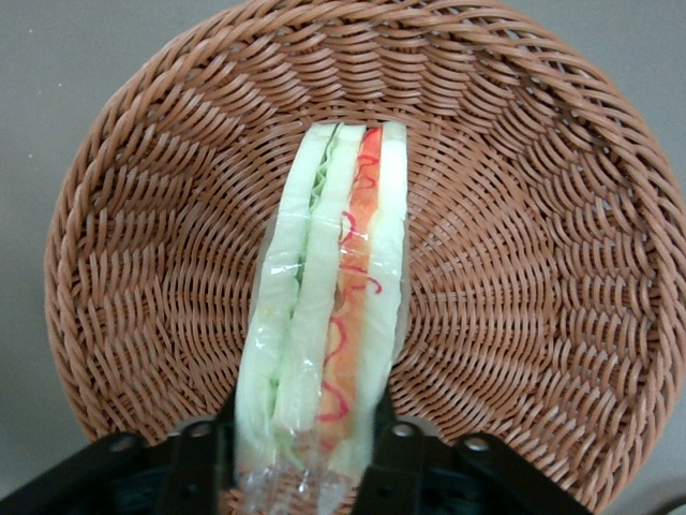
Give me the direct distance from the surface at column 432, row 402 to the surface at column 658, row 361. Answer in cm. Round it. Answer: roughly 11 cm
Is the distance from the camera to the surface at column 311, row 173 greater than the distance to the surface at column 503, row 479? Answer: yep
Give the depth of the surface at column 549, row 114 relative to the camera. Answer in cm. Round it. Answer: It's roughly 17 cm from the lens.
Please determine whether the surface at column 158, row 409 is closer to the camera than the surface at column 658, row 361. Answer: nope
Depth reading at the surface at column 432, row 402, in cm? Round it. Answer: Roughly 24 cm from the viewpoint.
